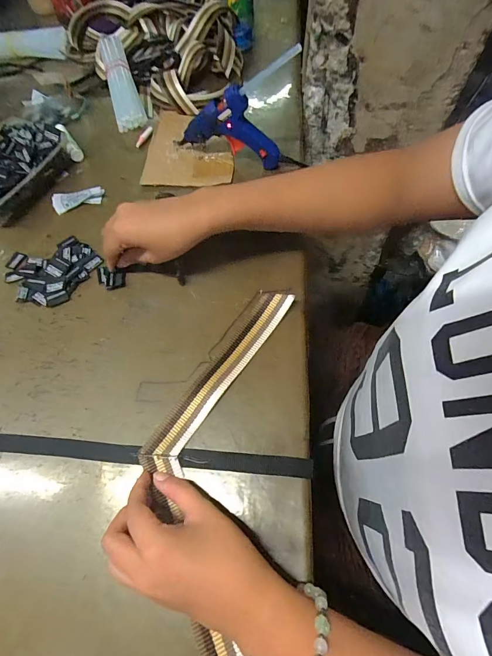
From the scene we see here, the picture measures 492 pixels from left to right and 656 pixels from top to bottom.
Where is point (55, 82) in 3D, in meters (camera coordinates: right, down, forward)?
(-0.321, -0.415, 0.566)

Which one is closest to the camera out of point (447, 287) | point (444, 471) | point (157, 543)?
point (444, 471)

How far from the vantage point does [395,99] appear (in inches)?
18.05

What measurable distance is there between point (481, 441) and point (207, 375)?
0.761ft

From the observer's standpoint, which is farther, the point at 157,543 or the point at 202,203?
the point at 202,203

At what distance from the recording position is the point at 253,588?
22.0cm

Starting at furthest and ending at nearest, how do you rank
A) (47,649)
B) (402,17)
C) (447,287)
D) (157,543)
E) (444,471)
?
(402,17) → (47,649) → (157,543) → (447,287) → (444,471)

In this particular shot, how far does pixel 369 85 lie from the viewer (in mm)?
443

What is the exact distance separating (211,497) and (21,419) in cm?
20.1

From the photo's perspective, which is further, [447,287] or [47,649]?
[47,649]

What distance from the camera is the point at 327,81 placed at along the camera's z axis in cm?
49.3

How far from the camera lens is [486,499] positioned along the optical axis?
0.159m

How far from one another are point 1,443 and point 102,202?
320 mm

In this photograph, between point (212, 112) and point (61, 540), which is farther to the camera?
point (212, 112)

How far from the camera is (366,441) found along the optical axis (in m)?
0.280

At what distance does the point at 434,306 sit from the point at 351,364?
0.914 ft

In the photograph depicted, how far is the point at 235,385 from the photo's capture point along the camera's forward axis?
329 millimetres

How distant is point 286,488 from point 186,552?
0.323 ft

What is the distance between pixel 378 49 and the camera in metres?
0.410

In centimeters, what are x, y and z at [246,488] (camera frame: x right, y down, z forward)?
(0.1, 13.9, 28.9)

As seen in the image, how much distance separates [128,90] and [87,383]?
47.1 cm

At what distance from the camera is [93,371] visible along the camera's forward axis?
1.138 ft

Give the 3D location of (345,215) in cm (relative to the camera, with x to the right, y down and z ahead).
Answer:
(10.0, -11.2, 33.6)
